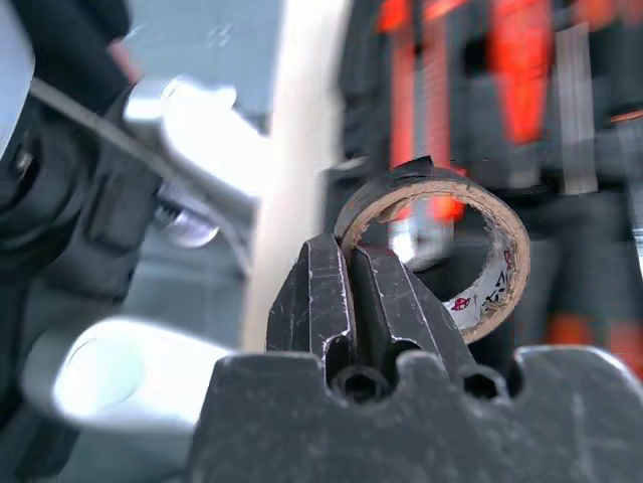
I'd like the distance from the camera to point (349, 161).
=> Its depth is about 161 millimeters.
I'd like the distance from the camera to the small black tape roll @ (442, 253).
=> Its depth is about 144 millimeters.
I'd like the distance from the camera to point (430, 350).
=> Its depth is about 60 millimeters.
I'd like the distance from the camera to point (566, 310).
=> Its depth is about 132 millimeters.
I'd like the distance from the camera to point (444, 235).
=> Its depth is about 146 millimeters.
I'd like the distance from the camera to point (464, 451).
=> Its depth is about 42 millimeters.
